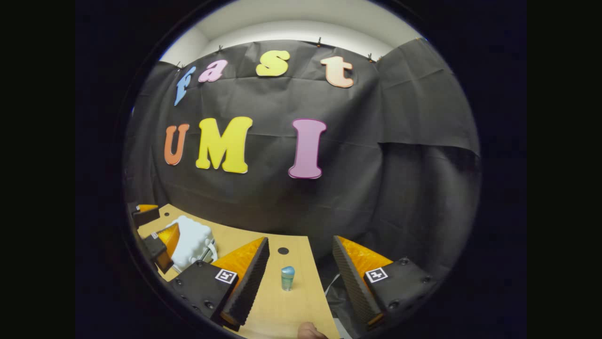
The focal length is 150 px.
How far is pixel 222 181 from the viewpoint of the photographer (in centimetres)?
76.4

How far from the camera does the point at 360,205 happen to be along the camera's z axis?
826mm

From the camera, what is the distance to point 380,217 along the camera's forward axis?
0.793 meters

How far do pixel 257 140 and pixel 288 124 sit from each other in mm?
180

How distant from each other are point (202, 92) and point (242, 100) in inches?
12.79

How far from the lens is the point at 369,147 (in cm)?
76.2

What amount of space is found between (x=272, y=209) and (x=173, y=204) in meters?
0.727

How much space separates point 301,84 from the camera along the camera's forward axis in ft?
2.165

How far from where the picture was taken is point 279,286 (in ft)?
1.527

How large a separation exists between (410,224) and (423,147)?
16.45 inches

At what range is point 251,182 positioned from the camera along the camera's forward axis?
0.765 meters

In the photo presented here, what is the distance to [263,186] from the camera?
0.771 metres

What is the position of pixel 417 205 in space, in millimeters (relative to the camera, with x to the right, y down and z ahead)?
(555, 111, 558)

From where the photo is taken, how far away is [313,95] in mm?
678

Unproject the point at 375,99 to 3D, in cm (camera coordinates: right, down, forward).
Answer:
(45.8, -56.9, 70.5)

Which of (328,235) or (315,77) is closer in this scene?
(315,77)

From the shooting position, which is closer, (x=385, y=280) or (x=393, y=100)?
(x=385, y=280)

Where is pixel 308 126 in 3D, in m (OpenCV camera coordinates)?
(0.050, -0.315, 0.706)

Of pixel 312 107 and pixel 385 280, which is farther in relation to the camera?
pixel 312 107

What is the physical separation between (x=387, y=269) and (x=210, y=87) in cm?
108.0

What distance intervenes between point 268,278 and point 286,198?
1.508 ft
